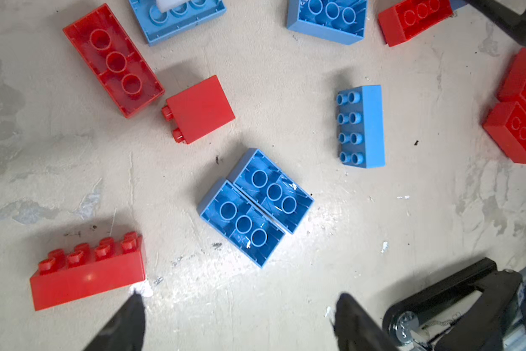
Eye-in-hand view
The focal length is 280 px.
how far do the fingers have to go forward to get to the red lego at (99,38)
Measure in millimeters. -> 138
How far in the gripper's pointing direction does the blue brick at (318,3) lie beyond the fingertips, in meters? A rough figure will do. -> 0.19
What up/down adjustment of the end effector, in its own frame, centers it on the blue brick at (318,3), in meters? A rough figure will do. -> up by 0.08
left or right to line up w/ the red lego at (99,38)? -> left
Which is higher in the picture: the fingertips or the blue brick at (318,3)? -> the blue brick at (318,3)
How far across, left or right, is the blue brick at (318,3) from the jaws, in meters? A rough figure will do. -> right by 0.07
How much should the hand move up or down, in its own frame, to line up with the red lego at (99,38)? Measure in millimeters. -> up by 61
